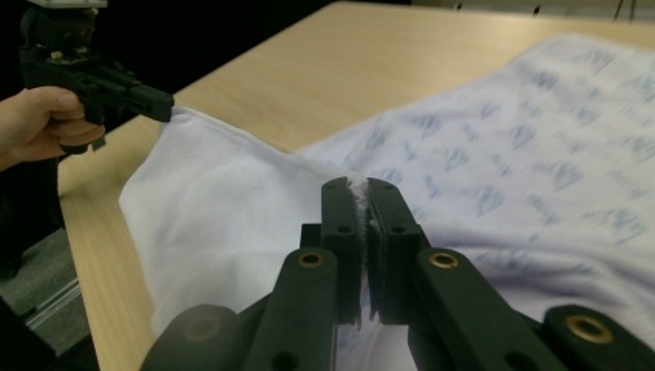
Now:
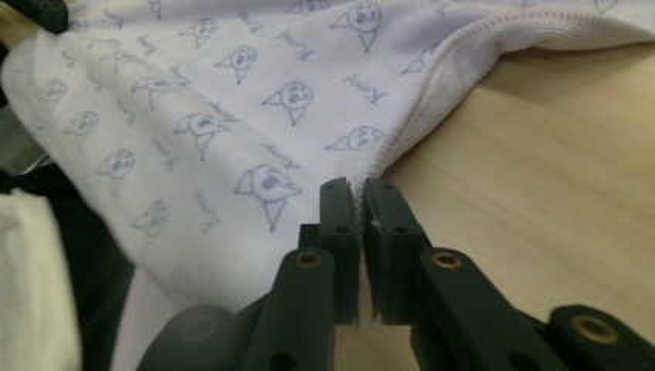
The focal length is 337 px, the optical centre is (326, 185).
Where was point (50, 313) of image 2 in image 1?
out of view
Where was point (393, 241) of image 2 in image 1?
on the gripper
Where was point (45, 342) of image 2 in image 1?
out of view
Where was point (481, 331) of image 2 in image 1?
on the gripper
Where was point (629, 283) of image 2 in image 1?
out of view
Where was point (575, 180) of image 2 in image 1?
out of view
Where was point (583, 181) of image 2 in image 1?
out of view
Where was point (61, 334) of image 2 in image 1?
out of view
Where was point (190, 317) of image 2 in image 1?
on the gripper
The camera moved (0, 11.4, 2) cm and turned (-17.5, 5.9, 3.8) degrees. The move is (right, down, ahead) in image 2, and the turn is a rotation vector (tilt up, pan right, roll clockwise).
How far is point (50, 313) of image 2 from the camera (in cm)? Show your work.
Match in image 1: out of view, so can't triangulate
Depth by eye ≈ 21.1 cm
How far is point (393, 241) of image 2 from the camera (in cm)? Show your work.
Match in image 1: it moves with the camera, so can't triangulate
Depth by eye ≈ 7.7 cm
